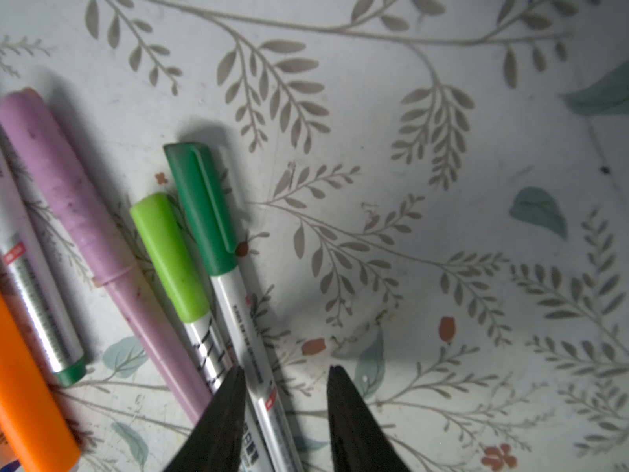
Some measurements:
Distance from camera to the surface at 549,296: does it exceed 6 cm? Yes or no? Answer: yes
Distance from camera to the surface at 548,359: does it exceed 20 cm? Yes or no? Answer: no
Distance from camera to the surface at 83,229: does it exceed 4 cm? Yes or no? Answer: yes
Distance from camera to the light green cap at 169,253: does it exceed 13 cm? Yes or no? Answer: no
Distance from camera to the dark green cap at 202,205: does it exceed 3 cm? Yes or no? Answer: yes
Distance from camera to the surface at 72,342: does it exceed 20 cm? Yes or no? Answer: no
